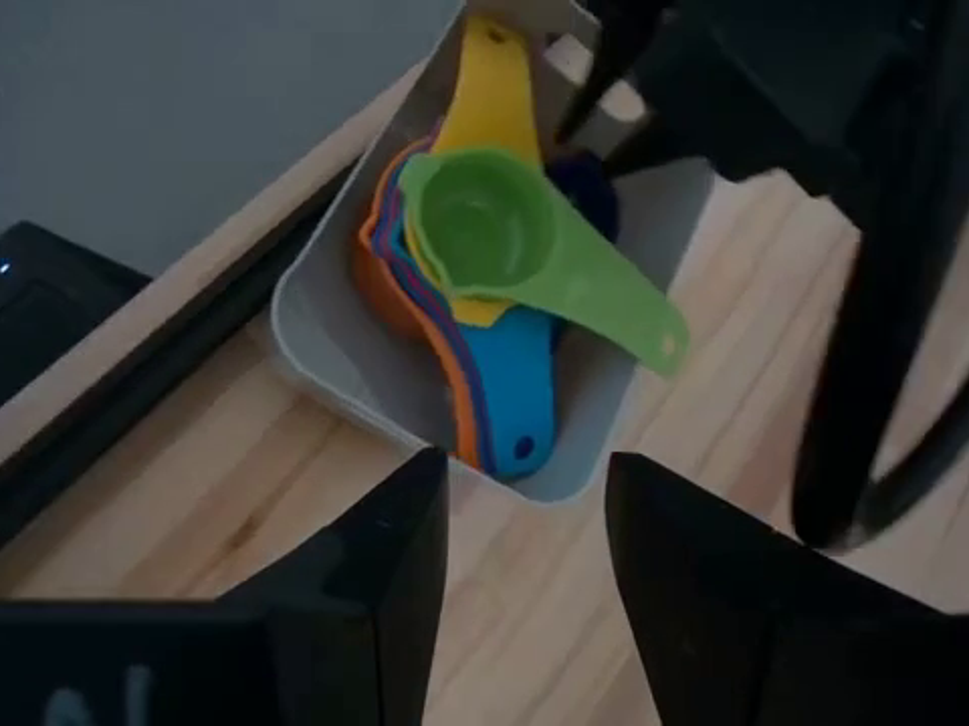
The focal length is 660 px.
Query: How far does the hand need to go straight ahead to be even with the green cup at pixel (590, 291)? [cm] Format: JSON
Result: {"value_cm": 14.8}
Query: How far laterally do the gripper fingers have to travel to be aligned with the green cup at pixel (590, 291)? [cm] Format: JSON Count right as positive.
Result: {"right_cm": 3.3}
